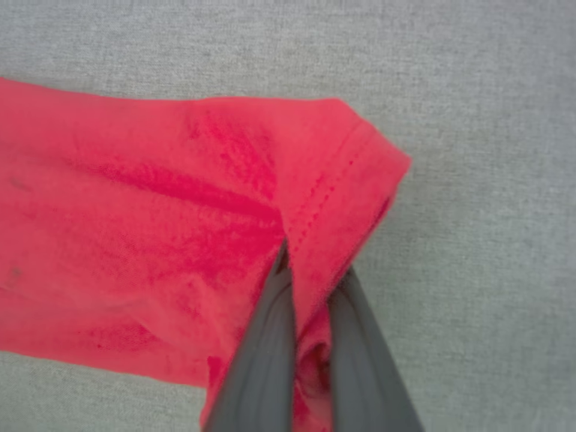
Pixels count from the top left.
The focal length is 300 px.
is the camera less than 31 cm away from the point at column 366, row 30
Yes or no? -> Yes
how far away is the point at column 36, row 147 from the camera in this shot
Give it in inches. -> 5.9 in
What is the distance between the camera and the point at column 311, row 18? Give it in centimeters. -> 14.1 cm
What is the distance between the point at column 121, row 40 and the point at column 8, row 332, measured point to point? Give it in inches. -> 6.4 in
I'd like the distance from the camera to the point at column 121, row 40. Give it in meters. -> 0.151 m
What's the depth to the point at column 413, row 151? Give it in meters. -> 0.132 m
